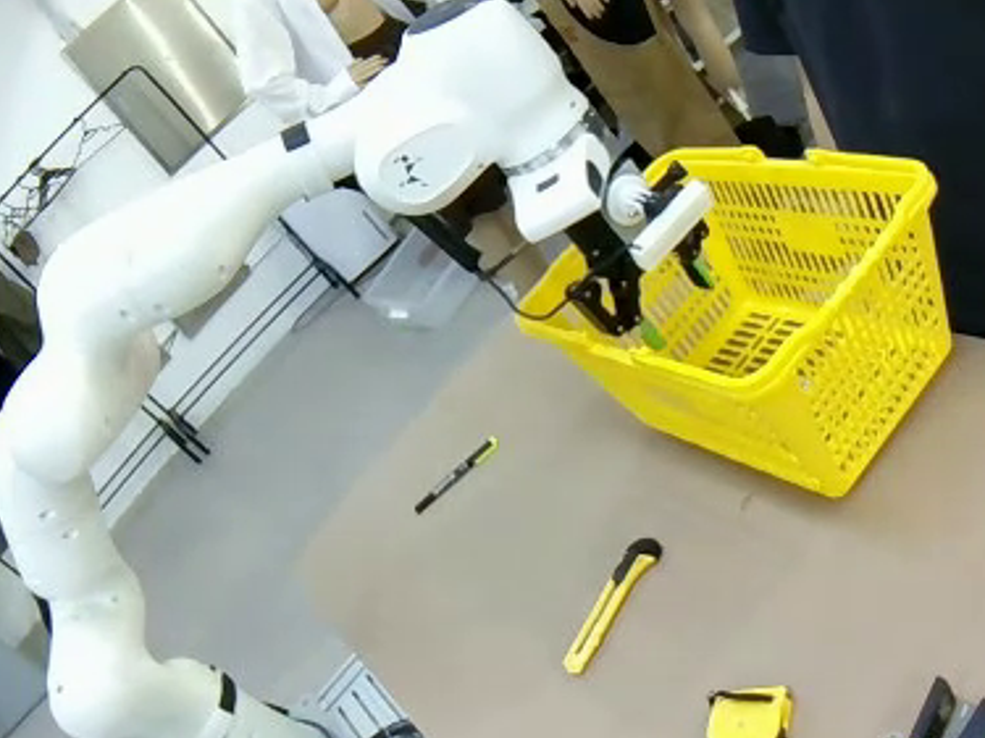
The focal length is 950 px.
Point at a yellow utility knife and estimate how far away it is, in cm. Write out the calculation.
Location: (636, 560)
Edge pixels: (567, 667), (653, 538)
Apparent span = √((653 − 567)² + (667 − 538)²) = 155 px
Actual span ≈ 14.2 cm
Distance = focal length × actual span ÷ apparent span = 950 × 14.2 ÷ 155 = 87.0 cm
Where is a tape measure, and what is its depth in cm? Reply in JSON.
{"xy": [747, 718], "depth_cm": 68.2}
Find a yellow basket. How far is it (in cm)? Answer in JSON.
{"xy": [794, 363], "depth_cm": 65.0}
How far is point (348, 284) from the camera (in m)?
4.249
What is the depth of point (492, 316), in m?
3.330
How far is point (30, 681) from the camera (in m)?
3.550
